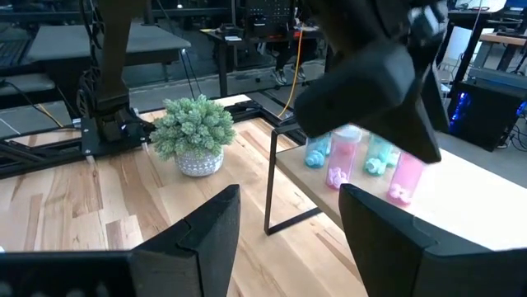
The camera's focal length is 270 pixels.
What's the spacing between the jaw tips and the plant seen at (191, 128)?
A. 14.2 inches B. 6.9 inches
A
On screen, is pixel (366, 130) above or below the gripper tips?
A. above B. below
A
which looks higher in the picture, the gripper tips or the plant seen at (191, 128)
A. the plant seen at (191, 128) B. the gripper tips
A
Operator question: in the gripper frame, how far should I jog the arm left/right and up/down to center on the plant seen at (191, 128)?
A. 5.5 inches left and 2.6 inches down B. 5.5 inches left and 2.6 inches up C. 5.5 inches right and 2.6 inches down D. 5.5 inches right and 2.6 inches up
A
